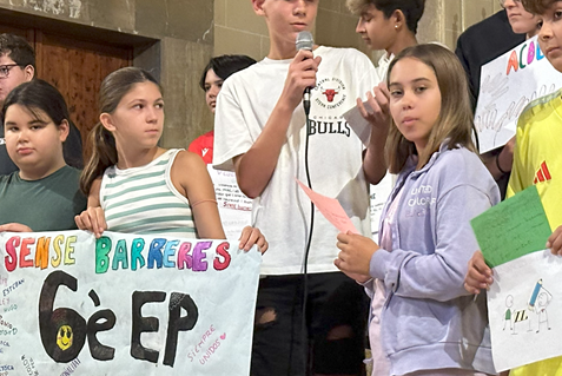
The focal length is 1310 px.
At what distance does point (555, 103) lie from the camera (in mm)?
3061

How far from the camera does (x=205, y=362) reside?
330 cm

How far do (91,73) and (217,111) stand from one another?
4.69 m

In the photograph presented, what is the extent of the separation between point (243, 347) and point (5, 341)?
86cm

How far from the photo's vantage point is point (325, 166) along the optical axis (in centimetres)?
358

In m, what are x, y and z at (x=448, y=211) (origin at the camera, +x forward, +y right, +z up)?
(3.05, 0.39, -0.06)

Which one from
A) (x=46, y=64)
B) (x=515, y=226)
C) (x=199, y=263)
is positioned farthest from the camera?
(x=46, y=64)

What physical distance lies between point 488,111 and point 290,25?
0.60m

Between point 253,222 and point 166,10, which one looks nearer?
point 253,222

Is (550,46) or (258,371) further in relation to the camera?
(258,371)

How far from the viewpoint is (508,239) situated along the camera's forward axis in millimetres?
2861

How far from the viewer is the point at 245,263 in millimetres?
3300

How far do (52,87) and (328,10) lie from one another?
215 inches

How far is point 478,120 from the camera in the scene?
3.56m

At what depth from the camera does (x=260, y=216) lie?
3571mm

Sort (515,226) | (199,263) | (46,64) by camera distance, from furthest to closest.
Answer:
(46,64) → (199,263) → (515,226)

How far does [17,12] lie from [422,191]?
508 centimetres

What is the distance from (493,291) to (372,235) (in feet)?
3.72

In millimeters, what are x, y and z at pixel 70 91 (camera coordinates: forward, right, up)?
(8189, -1319, 603)

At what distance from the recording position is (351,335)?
3.54 m

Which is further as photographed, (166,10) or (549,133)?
(166,10)

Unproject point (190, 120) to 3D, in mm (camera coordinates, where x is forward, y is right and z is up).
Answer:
(8452, -585, 432)

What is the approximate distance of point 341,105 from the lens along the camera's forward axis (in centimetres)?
363
